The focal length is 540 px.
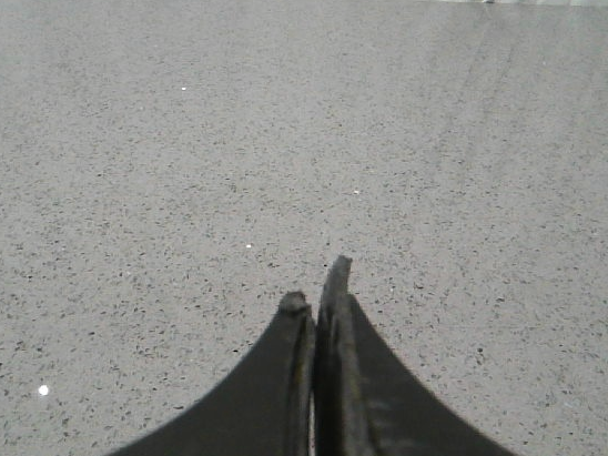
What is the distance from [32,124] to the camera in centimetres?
44.9

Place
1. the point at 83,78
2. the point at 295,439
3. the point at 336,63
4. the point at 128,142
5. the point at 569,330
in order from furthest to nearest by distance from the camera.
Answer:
the point at 336,63 > the point at 83,78 > the point at 128,142 > the point at 569,330 > the point at 295,439

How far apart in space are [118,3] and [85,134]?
312mm

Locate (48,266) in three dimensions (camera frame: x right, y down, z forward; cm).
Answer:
(-15.0, 2.2, 32.8)

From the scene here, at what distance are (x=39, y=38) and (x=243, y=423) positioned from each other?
2.034ft

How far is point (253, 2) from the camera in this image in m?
0.699

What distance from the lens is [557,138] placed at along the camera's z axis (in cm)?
46.6

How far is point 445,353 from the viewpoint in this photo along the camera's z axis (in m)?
0.290

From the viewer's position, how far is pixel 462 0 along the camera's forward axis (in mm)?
740

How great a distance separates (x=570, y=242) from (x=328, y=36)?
1.253 ft

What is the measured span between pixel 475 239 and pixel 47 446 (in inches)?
10.52

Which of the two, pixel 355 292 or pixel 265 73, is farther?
pixel 265 73

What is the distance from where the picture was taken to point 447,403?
0.875ft

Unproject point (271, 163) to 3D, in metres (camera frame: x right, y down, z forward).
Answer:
(-0.025, -0.050, 0.419)

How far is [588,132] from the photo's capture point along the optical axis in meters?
0.474

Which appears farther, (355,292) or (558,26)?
(558,26)

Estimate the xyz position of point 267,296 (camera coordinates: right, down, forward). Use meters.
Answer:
(-0.021, 0.039, 0.316)

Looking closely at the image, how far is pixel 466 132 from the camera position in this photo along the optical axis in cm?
46.8

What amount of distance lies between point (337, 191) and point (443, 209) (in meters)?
0.076

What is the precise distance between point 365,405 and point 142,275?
0.886 ft

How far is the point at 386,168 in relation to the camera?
421 millimetres

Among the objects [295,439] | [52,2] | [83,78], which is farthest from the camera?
[52,2]

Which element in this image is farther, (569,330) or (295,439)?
(569,330)
